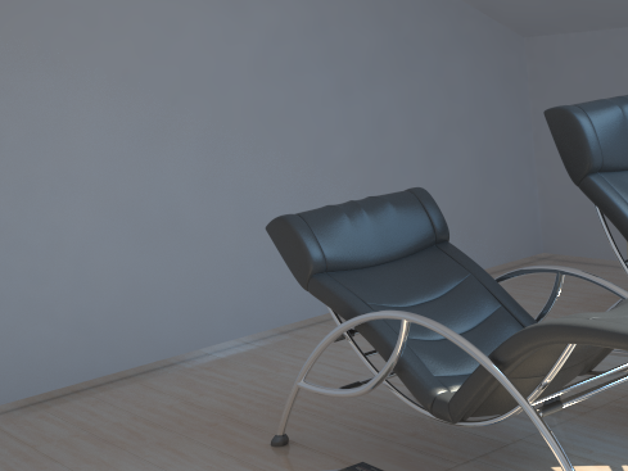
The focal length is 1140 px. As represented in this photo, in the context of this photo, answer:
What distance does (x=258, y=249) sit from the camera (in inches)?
252

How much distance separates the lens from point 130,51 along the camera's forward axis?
587 cm

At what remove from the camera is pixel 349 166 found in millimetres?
6718

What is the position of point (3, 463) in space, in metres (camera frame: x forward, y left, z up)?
(4.88, 1.30, -0.96)

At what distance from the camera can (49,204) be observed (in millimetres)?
5678

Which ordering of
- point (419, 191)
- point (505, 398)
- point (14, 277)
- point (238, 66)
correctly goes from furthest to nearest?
point (238, 66) > point (14, 277) > point (419, 191) > point (505, 398)

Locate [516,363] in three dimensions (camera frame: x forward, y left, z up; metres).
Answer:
(3.53, -0.63, -0.40)

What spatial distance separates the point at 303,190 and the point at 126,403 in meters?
1.69

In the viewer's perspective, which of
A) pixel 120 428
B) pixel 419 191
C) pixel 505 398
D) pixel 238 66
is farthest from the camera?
pixel 238 66

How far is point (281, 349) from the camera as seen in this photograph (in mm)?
6170

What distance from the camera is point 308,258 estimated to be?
432cm

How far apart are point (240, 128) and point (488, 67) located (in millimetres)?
1915

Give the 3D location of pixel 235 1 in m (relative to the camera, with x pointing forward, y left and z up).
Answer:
(6.20, 0.43, 1.28)

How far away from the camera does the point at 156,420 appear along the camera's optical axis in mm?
5214

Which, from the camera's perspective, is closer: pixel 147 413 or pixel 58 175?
pixel 147 413

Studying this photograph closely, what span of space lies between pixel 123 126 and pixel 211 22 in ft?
2.50

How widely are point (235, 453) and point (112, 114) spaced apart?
2038 millimetres

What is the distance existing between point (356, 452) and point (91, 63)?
248 cm

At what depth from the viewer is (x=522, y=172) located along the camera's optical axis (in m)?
7.54

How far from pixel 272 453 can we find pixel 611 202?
1.67 meters

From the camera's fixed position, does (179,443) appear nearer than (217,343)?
Yes

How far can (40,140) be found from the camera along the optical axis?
18.5ft

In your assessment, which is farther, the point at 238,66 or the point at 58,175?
the point at 238,66
